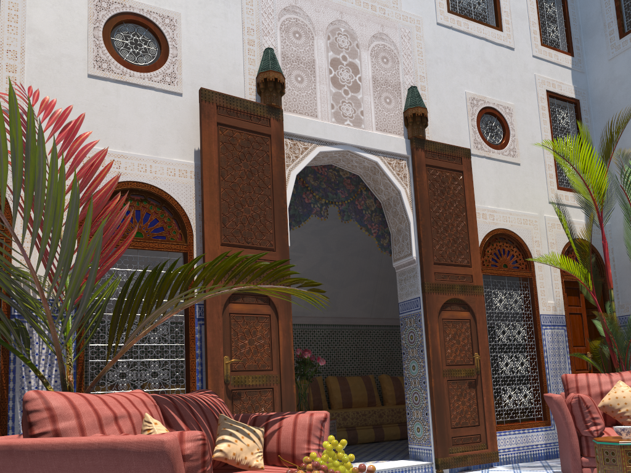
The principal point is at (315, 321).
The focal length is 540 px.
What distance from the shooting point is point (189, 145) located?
336 cm

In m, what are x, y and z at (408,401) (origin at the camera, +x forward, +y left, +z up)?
(4.12, -0.71, -0.61)

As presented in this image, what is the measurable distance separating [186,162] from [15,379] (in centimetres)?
158

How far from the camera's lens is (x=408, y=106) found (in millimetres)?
4139

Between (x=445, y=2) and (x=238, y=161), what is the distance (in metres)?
2.61

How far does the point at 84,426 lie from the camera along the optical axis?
159 cm

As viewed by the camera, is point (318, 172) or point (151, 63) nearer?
point (318, 172)

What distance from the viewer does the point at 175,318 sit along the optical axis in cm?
548

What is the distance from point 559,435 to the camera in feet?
11.5

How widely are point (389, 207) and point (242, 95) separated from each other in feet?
4.54

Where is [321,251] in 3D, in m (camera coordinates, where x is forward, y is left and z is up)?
(6.37, -0.07, 0.83)

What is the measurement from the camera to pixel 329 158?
3.99m

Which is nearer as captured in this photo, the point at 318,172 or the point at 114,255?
the point at 114,255

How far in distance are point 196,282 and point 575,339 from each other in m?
3.72

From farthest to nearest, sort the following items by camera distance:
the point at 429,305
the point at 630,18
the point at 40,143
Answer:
the point at 630,18
the point at 429,305
the point at 40,143

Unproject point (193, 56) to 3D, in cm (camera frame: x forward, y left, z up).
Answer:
(345, 78, 169)

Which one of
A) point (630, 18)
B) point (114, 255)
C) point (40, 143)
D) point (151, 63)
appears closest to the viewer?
point (40, 143)

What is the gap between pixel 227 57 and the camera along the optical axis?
3.56 metres

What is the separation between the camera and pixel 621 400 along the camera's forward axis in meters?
3.27

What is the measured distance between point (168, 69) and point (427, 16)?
2.35 meters

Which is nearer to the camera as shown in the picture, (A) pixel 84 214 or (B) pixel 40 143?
(B) pixel 40 143

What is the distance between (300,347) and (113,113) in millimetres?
3424

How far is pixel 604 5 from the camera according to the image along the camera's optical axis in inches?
205
